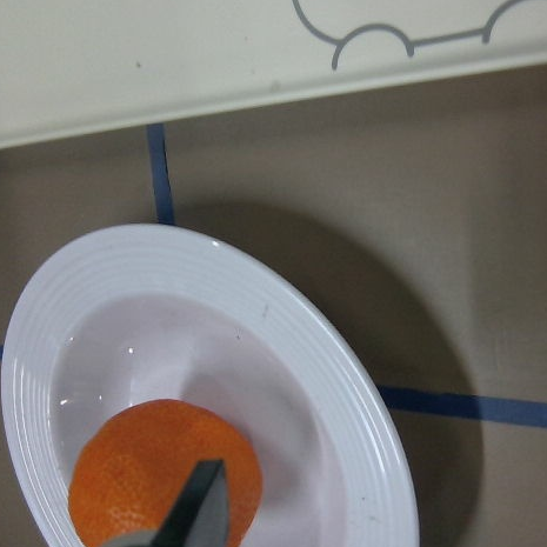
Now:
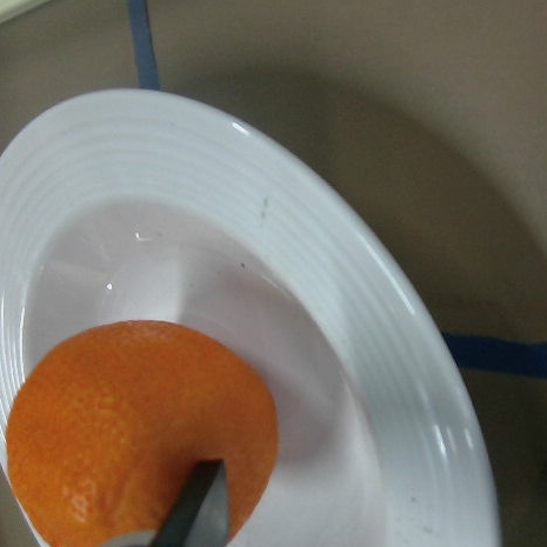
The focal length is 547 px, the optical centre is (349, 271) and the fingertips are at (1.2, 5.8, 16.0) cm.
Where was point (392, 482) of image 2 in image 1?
[349, 489]
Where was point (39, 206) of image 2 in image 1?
[77, 294]
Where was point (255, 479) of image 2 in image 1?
[246, 513]
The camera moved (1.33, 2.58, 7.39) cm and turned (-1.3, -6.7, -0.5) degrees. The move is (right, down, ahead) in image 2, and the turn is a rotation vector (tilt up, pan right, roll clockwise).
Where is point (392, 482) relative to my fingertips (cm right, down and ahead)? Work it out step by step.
Same point in image 1: (349, 489)
Lens distortion: small
Corrected for the turn = (349, 489) rotated by (1.3, 6.7, 0.5) degrees = (411, 476)
Parallax in x = 411 - 392 = 19 px
Pixels from centre = 411 - 349 = 62 px
Depth = (focal length * move right - pixels from centre * move ahead) / parallax = (547 * 1.33 - 62 * 7.39) / 19 = (727.51 - 458.18) / 19 = 269.33 / 19 = 14.2 cm
Right of the camera = (x - centre x) * depth / focal length = (392 - 349) * 14.2 / 547 = 1.1 cm
Down from the camera = (y - centre y) * depth / focal length = (482 - 271) * 14.2 / 547 = 5.5 cm
Offset = (right, down, depth) - fingertips = (1.1, 5.5, 14.2) - (1.2, 5.8, 16.0) = (-0.1, -0.3, -1.8) cm
Would the fingertips close on that exact spot? yes
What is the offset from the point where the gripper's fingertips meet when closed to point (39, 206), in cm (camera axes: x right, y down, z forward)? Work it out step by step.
Same point in image 1: (77, 294)
Lens distortion: small
Corrected for the turn = (77, 294) rotated by (1.3, 6.7, 0.5) degrees = (153, 279)
Parallax in x = 153 - 39 = 114 px
Pixels from centre = 153 - 349 = -196 px
Depth = (focal length * move right - pixels from centre * move ahead) / parallax = (547 * 1.33 - (-196) * 7.39) / 114 = (727.51 - (-1448.44)) / 114 = 2175.95 / 114 = 19.1 cm
Right of the camera = (x - centre x) * depth / focal length = (39 - 349) * 19.1 / 547 = -10.8 cm
Down from the camera = (y - centre y) * depth / focal length = (206 - 271) * 19.1 / 547 = -2.3 cm
Offset = (right, down, depth) - fingertips = (-10.8, -2.3, 19.1) - (1.2, 5.8, 16.0) = (-12.0, -8.1, 3.1) cm
Would the fingertips close on that exact spot? no
